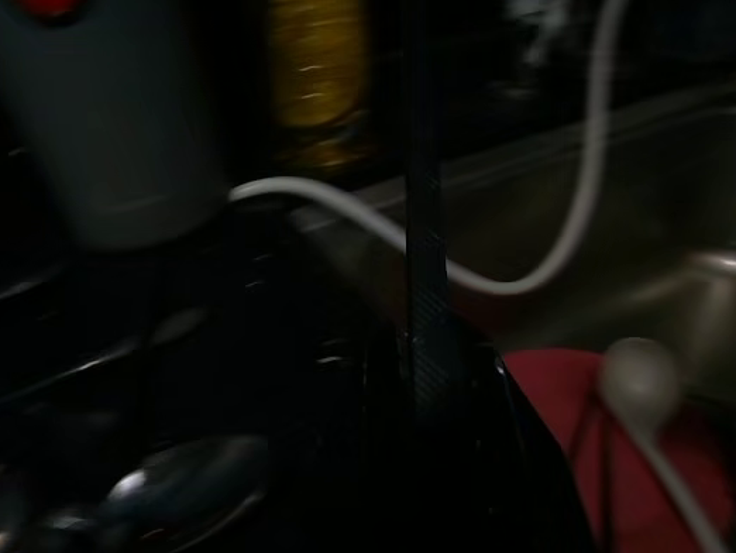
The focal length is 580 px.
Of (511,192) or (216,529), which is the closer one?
(216,529)

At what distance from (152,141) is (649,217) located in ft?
1.551

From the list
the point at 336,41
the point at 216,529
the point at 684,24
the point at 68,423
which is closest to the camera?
the point at 216,529

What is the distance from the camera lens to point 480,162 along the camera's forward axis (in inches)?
18.94

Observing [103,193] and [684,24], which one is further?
[684,24]

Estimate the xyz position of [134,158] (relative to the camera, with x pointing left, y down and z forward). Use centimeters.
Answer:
(13.5, -6.8, 32.8)

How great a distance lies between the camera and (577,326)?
1.837 feet

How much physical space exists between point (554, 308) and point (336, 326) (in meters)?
0.324

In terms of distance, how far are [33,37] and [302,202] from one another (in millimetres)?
195

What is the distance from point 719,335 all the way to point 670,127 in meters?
0.209

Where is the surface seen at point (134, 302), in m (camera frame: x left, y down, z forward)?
(0.126, 0.014, 0.308)

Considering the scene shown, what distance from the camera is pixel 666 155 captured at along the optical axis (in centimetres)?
54.6

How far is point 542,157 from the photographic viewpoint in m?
0.499

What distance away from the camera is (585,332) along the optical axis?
559mm

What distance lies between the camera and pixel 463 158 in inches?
18.86

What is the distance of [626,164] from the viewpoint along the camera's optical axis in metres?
0.527

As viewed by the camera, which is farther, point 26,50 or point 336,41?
point 336,41

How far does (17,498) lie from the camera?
0.204 meters

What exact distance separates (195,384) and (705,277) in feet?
1.816

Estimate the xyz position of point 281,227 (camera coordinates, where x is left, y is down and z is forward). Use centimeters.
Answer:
(5.7, -3.2, 37.8)

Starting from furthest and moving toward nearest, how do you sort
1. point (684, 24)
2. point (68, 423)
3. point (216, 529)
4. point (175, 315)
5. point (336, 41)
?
point (684, 24) > point (336, 41) > point (175, 315) > point (68, 423) > point (216, 529)

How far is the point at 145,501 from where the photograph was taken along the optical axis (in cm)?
19.6

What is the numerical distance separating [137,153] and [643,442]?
427 mm
